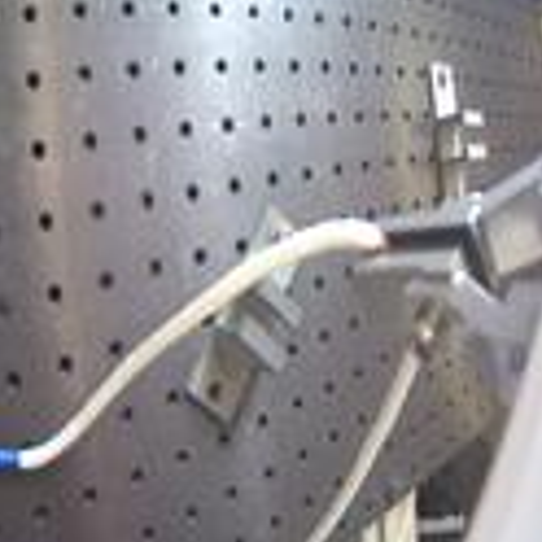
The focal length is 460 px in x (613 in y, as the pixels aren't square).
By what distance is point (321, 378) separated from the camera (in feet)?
0.91

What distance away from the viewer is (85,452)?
200 millimetres

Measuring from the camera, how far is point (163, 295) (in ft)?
0.73

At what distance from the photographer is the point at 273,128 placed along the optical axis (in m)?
0.26

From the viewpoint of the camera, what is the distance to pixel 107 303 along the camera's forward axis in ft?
0.68

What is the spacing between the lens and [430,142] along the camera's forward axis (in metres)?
0.34

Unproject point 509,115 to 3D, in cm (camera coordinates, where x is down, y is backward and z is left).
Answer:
(-11.9, -41.5, -24.2)

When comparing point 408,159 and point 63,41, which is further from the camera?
point 408,159

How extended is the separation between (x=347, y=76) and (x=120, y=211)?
163mm

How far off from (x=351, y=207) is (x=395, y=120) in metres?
0.07

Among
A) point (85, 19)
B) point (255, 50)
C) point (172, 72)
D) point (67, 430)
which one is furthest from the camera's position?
point (255, 50)

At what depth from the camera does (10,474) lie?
0.18 m

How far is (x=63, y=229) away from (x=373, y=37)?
22.7cm

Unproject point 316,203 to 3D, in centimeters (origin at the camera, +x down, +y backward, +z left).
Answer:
(-3.1, -27.4, -2.7)

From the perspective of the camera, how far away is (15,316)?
0.599 ft

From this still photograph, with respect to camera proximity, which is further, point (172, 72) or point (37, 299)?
point (172, 72)

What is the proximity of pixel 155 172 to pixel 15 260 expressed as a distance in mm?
75
